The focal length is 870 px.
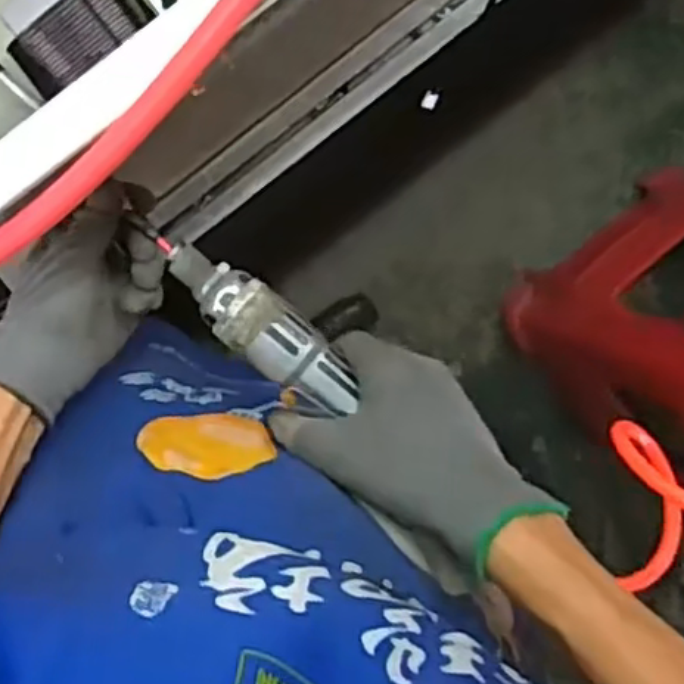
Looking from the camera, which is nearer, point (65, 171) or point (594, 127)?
point (65, 171)

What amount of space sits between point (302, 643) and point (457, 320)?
1.212 m

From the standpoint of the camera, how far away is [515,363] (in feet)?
4.910

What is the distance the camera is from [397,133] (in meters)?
1.386

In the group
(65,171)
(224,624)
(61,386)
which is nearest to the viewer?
(224,624)

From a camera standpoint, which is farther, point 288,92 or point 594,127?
point 594,127

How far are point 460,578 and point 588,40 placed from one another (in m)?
1.104

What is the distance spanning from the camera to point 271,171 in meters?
0.672

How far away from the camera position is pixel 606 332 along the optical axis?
130.3 cm

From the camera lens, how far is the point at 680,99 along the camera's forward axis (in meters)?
1.513

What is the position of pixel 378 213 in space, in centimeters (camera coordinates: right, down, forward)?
(5.2, -21.2, 143.9)

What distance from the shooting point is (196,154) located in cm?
65.6

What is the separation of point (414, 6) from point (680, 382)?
0.703m

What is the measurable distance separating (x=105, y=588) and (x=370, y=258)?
1162 mm

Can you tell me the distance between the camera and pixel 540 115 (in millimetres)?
1419

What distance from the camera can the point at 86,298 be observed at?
0.497 meters

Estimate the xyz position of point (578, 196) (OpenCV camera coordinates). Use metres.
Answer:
(0.366, -0.240, 1.493)

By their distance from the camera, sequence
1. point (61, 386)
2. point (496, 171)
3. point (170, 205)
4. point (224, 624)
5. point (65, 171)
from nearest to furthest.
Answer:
1. point (224, 624)
2. point (65, 171)
3. point (61, 386)
4. point (170, 205)
5. point (496, 171)

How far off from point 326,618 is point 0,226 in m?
0.213

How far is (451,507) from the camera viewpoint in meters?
0.490

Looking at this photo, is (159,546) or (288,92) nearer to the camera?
(159,546)

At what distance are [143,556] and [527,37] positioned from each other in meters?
1.185

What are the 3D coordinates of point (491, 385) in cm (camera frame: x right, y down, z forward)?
(23.4, 6.4, 154.6)
